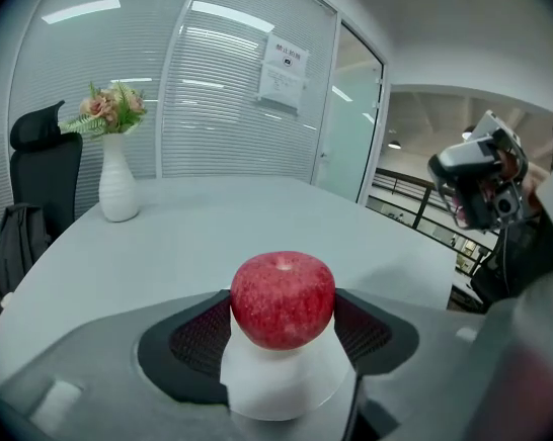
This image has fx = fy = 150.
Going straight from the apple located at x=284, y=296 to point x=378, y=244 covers 35.2 cm.
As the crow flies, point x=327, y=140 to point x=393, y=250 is 129.1 cm.
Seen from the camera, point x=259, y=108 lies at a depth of 82.5 cm.
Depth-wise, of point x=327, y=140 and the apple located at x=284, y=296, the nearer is the apple located at x=284, y=296.
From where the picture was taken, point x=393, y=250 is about 30.2 cm away.
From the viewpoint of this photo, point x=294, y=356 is 11.2 cm away.
